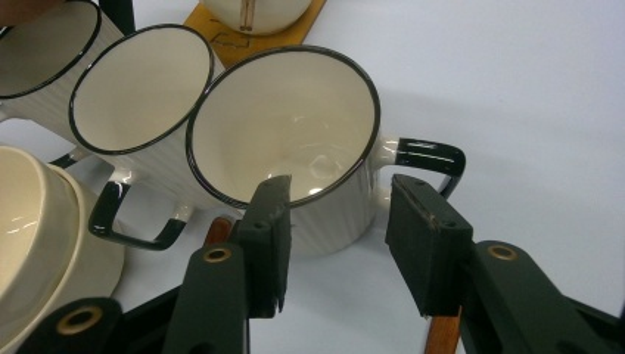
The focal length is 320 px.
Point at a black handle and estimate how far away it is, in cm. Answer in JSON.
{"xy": [440, 158], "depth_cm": 13.4}
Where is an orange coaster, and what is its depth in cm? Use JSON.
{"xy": [233, 44], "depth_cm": 30.6}
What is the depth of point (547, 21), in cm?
24.9
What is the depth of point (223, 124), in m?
0.170
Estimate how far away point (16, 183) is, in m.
0.203
